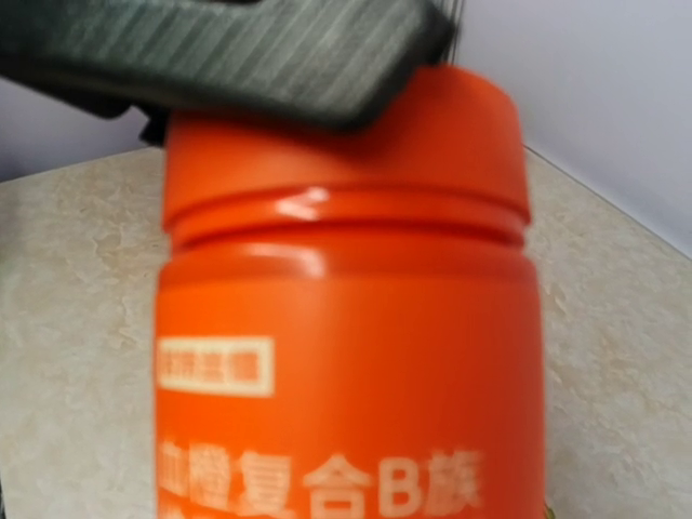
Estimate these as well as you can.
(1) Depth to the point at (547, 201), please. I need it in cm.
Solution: 65.4 cm
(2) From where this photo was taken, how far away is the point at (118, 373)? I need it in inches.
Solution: 16.2 in
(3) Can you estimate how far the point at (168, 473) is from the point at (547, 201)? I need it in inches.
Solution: 26.2 in
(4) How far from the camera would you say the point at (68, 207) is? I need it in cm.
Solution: 58.0 cm
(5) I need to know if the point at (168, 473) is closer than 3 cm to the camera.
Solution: no
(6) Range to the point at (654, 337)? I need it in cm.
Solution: 47.9 cm
